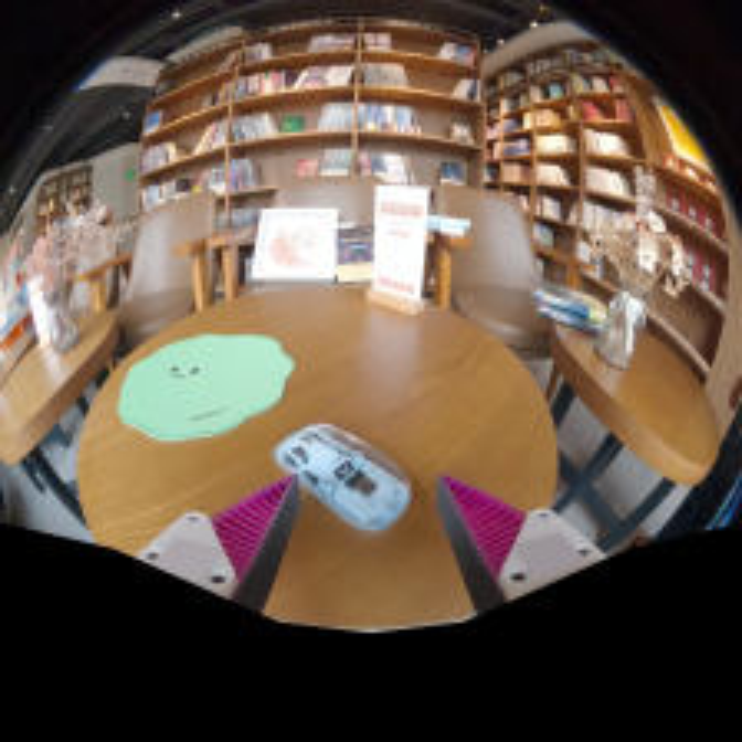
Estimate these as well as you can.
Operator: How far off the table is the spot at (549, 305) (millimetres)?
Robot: 29 mm
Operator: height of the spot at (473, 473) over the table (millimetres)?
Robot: 0 mm
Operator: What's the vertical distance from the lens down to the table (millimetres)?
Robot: 195 mm
